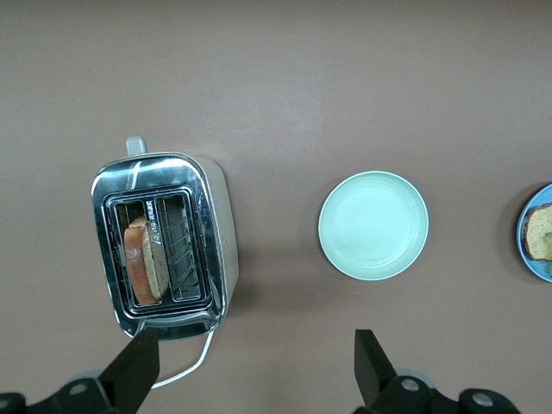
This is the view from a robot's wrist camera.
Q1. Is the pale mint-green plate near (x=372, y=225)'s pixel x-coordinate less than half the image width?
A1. No

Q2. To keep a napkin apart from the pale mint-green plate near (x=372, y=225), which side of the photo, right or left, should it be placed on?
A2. Left

